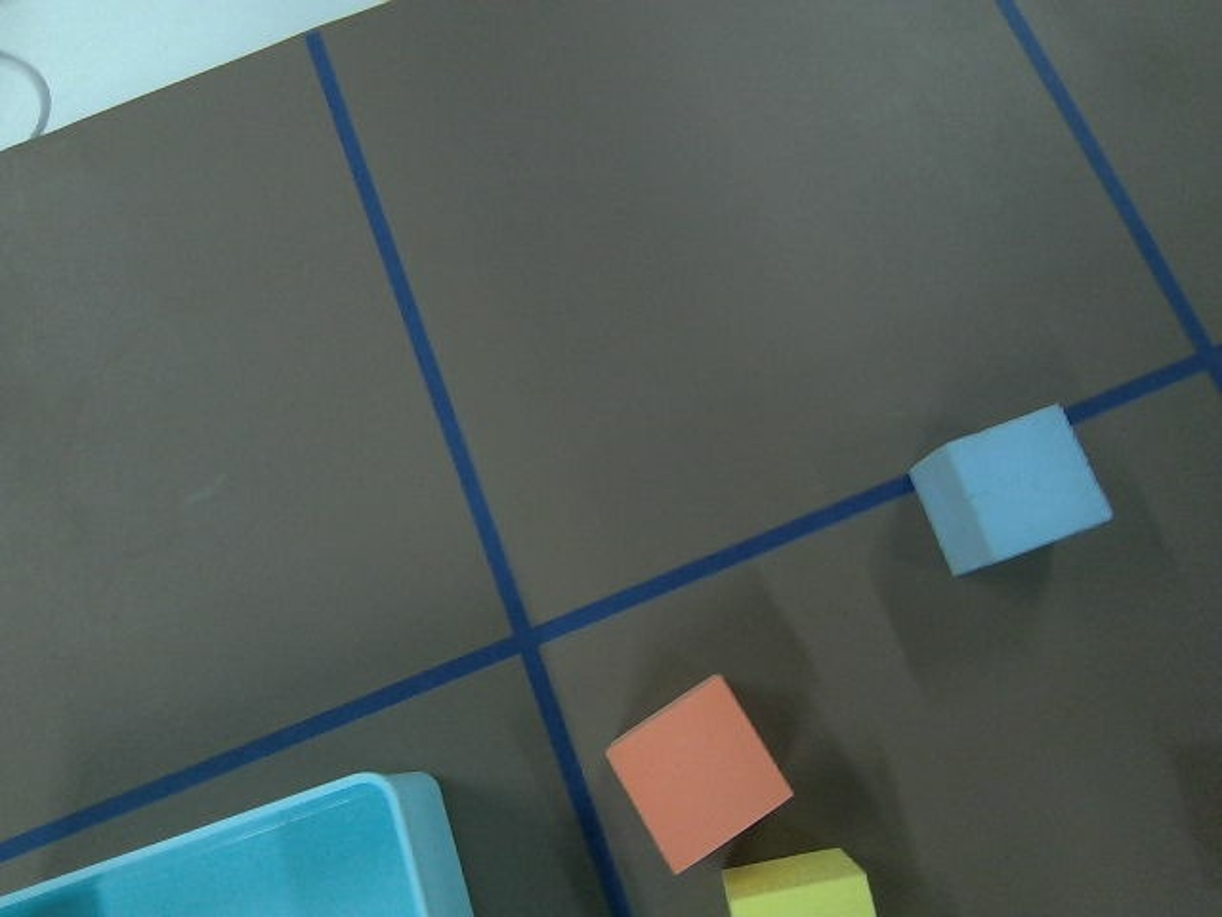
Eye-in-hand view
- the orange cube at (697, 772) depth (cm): 39.7
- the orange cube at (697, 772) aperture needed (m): 0.063
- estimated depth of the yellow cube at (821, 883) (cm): 38.7
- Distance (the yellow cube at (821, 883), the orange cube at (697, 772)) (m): 0.070
